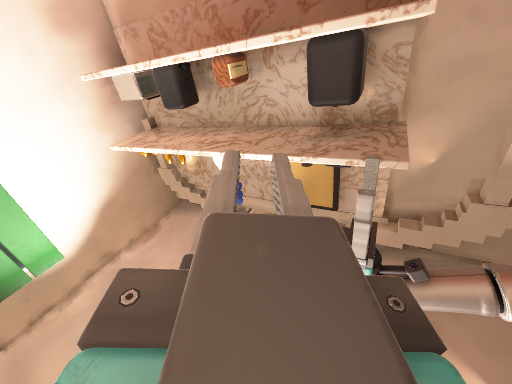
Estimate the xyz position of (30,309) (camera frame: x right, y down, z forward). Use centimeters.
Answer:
(-217.6, 113.4, 217.7)

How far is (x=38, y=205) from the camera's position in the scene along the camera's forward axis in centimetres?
213.4

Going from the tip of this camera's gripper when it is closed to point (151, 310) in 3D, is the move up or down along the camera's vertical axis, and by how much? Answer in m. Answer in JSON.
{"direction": "down", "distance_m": 0.050}

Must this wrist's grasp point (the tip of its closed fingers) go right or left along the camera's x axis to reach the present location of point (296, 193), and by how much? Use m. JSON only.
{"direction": "right", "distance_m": 0.021}

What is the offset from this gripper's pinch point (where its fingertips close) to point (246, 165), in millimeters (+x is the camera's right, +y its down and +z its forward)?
(-106, -273, 2349)

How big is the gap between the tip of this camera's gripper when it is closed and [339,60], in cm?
138.4

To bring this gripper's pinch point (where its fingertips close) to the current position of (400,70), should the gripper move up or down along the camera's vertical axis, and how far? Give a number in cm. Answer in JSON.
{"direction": "up", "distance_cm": 77.5}

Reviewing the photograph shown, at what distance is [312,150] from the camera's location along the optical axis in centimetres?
148.3

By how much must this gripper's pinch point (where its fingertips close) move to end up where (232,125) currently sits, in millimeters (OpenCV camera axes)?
(-241, -660, 2147)

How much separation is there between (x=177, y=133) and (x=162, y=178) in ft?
3.413

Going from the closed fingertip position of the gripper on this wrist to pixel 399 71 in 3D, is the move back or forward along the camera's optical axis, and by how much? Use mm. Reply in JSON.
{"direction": "forward", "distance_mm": 1319}

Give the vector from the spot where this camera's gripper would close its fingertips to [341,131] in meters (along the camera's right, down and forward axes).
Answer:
(0.641, -0.432, 1.525)

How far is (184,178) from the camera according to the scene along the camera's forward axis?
10.238 feet

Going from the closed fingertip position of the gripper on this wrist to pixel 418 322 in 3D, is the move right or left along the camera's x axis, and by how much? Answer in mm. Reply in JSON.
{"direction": "right", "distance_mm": 40}

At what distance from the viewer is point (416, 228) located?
1.923m

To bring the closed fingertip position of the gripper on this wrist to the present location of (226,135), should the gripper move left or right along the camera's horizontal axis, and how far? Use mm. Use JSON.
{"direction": "left", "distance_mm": 270}

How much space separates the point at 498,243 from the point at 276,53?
2.421 metres

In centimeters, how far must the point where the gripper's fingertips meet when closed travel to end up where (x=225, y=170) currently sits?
3.9

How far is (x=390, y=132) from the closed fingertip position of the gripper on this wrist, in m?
1.685

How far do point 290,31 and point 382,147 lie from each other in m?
0.827
